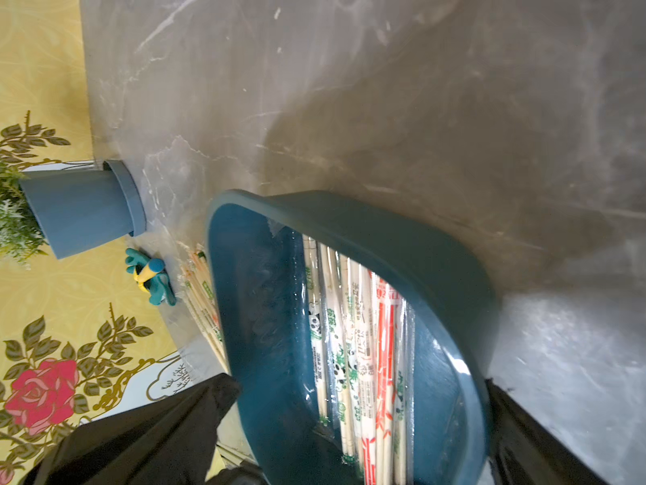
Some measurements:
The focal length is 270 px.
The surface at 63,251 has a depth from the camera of 0.452 m.
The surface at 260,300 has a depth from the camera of 0.216 m.
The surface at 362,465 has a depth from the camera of 0.208 m.
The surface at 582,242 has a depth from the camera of 0.096 m.
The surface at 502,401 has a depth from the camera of 0.075 m.
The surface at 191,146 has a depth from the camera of 0.300 m.
